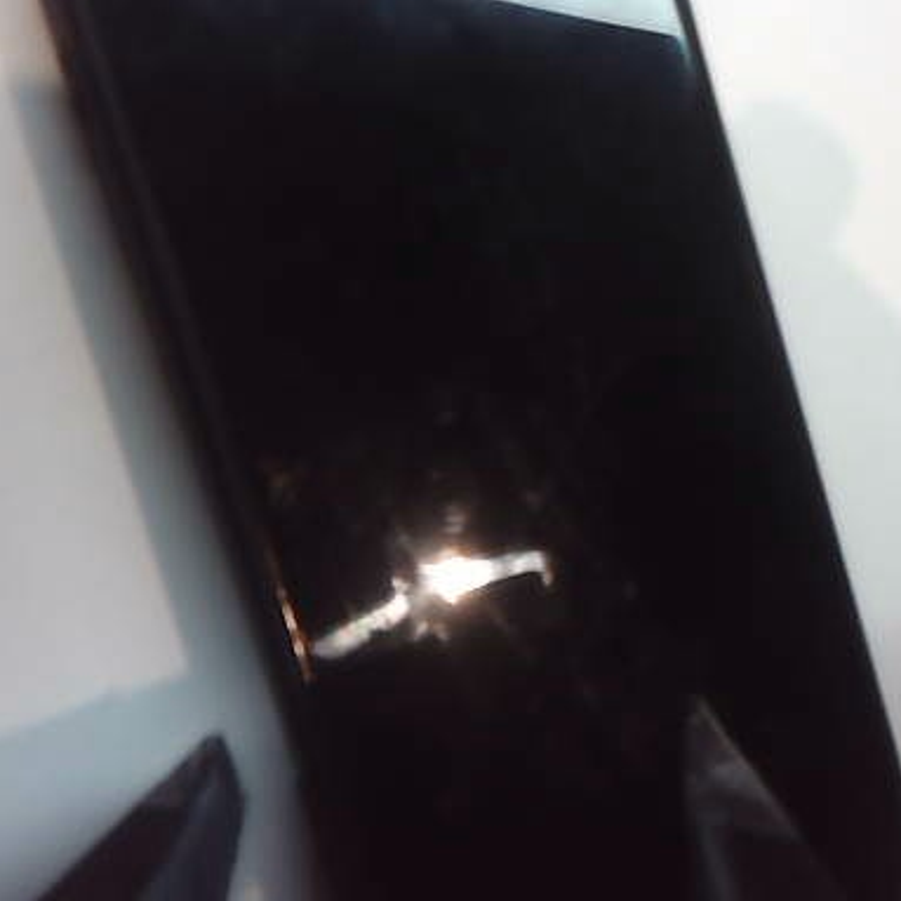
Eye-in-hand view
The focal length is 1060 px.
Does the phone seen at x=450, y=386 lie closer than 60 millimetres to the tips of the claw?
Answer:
yes
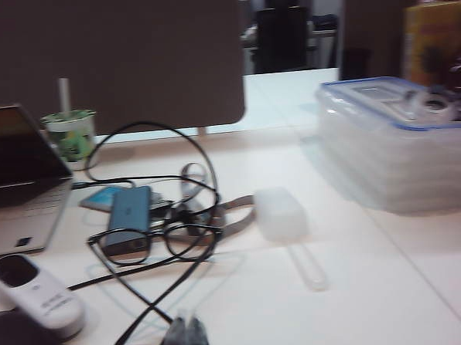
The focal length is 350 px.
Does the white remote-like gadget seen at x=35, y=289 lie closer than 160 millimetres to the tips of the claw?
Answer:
no
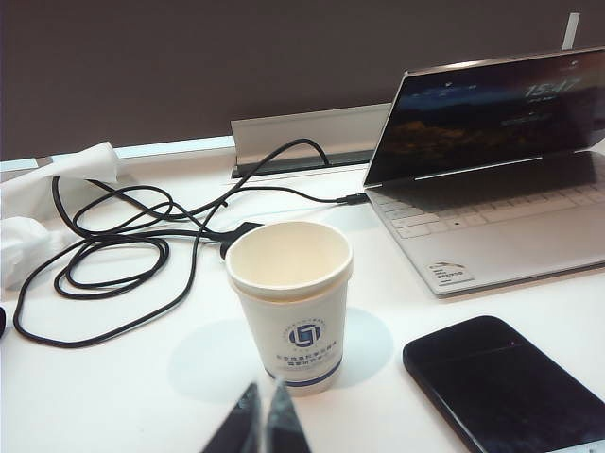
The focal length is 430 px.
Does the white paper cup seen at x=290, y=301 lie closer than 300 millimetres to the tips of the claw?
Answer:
yes
